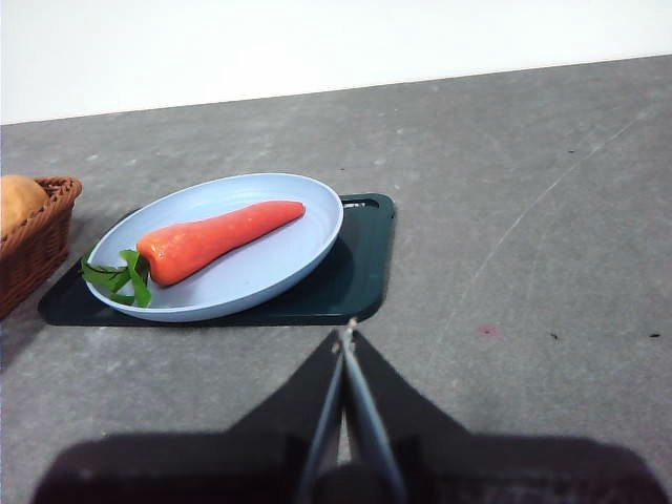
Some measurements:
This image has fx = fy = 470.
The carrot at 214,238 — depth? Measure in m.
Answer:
Approx. 0.360 meters.
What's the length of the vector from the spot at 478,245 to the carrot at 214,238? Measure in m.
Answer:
Approx. 0.199 meters.
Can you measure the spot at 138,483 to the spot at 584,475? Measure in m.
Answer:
Approx. 0.049 meters.
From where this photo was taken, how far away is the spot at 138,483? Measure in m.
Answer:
Approx. 0.052 meters.
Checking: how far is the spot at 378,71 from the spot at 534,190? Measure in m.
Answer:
Approx. 0.399 meters.
